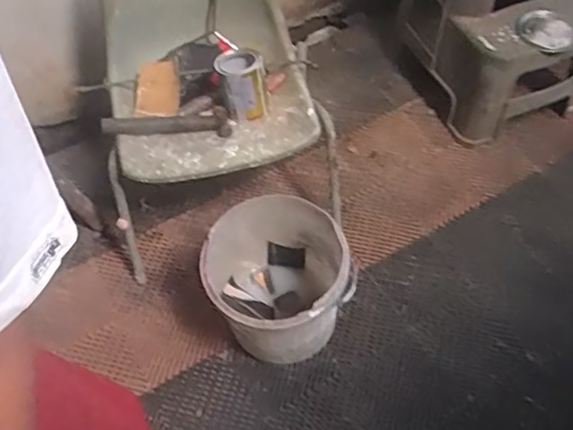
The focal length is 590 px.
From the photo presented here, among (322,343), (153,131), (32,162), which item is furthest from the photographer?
(322,343)

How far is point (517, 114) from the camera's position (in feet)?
5.554

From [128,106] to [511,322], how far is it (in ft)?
3.456

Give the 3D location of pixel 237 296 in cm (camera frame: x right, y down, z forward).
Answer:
(-11.5, 19.3, 140.7)

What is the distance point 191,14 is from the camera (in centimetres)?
143.1

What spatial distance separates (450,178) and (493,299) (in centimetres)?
38.1

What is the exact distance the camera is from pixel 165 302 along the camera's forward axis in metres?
1.509

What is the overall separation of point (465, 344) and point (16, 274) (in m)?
1.253

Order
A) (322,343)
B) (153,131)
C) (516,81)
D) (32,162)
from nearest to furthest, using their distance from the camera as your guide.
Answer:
(32,162) < (153,131) < (322,343) < (516,81)

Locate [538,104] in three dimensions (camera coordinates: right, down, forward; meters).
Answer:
(0.738, -0.322, 1.698)

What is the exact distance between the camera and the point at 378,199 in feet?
5.348

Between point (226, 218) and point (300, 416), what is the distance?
493mm

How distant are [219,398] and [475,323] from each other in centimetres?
63.9

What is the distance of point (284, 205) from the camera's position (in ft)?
4.261

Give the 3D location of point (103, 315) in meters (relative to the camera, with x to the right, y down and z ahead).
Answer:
(-0.459, 0.252, 1.502)

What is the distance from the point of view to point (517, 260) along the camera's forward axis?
59.91 inches

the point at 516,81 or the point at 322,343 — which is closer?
the point at 322,343

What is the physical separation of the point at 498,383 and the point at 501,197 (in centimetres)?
51.8

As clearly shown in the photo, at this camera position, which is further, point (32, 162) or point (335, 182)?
point (335, 182)

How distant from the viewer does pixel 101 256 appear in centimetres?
156.8

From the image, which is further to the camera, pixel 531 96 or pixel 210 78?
pixel 531 96

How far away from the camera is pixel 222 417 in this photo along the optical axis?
1.359m

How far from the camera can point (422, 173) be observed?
1.678 metres
